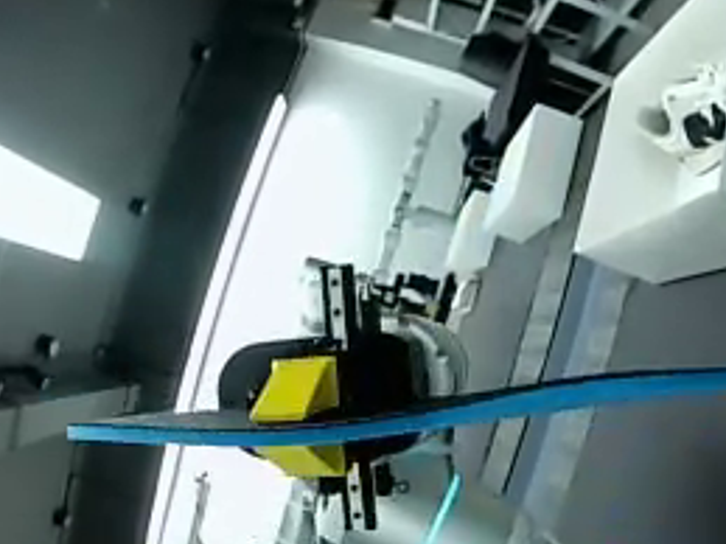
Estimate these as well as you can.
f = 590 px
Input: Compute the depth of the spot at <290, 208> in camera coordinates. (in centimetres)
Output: about 498.4 cm
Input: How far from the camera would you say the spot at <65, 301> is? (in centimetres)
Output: about 400.6 cm
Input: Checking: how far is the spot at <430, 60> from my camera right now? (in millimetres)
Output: about 4924 mm
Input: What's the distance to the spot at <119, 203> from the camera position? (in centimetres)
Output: about 445.8 cm
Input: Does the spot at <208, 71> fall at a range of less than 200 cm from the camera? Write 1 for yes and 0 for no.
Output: 0
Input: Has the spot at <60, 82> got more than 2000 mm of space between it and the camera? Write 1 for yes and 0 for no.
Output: 1
